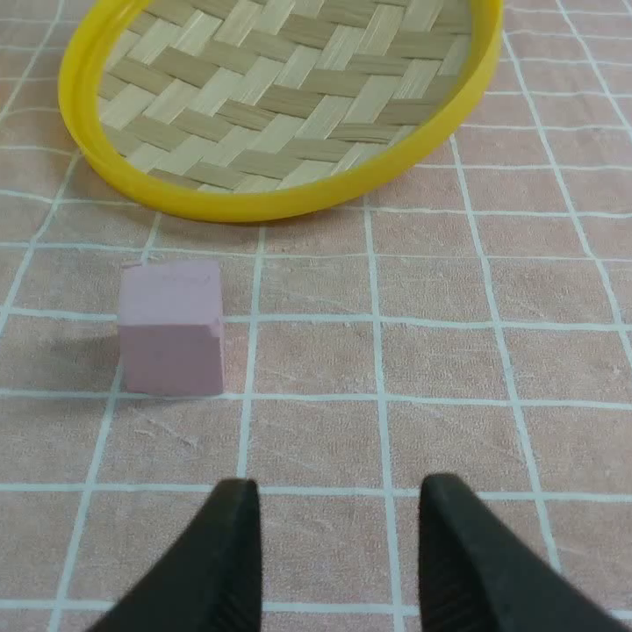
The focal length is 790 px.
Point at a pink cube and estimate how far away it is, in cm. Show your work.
Pixel: (169, 326)
Endpoints: (170, 262), (170, 396)
Span in pixels = 396 - 262 = 134 px
True span ≈ 4.8 cm
Depth = focal length · true span / span in pixels = 790 · 4.8 / 134 = 28.3 cm
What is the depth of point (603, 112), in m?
0.443
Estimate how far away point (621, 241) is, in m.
0.357
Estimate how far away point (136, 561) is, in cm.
23.7
